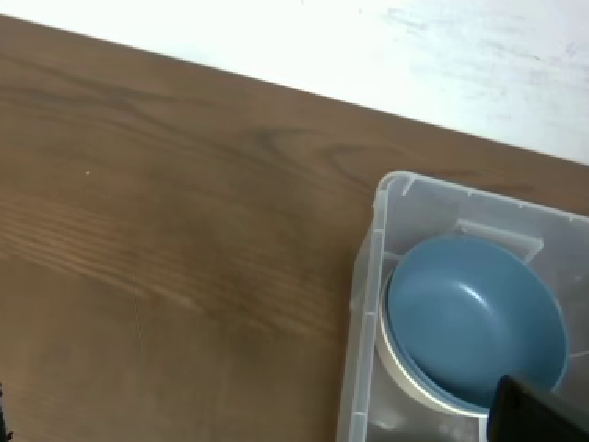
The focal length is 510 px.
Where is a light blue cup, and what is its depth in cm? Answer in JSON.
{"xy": [472, 326], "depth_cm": 52.0}
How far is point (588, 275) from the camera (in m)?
0.522
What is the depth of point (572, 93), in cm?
61.2
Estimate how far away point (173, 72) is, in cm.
70.8
